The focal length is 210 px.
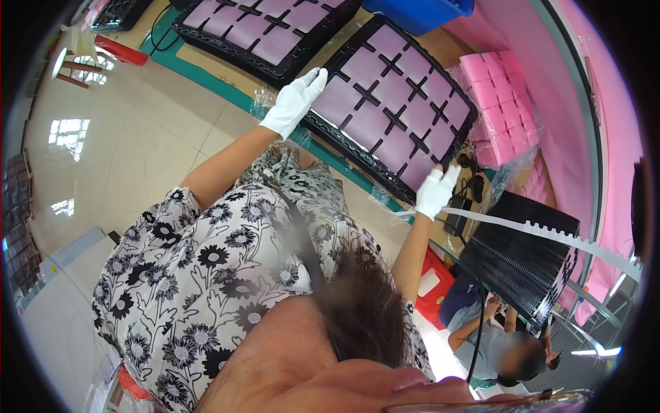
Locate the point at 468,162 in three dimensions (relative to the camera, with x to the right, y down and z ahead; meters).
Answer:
(0.471, -0.160, 0.583)

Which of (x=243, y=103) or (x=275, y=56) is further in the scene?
(x=243, y=103)

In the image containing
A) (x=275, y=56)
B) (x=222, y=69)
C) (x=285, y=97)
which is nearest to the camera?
(x=285, y=97)

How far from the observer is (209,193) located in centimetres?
29.2

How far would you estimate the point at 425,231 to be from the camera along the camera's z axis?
400 mm

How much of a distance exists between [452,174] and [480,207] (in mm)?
419

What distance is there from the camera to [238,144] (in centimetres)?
30.3

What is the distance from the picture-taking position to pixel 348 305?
160 mm

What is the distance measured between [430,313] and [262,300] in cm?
137.0

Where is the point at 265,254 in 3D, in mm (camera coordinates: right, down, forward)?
(-54, 39, 175)

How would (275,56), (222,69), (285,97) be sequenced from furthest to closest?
(222,69) → (275,56) → (285,97)

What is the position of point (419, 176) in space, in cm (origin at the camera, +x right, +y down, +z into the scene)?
(21.6, -7.9, 46.5)

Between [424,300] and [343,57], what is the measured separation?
1470 mm

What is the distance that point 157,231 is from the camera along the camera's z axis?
159 mm

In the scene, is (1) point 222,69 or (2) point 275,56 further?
(1) point 222,69

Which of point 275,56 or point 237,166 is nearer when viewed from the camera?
point 237,166

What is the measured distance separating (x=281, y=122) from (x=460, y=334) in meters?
1.27

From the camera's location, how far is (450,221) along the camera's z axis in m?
0.62

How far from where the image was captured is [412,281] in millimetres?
381

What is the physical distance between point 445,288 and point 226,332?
4.857ft

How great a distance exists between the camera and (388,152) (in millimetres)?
436

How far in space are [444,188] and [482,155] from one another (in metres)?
0.33

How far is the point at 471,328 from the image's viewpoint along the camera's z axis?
0.85 meters
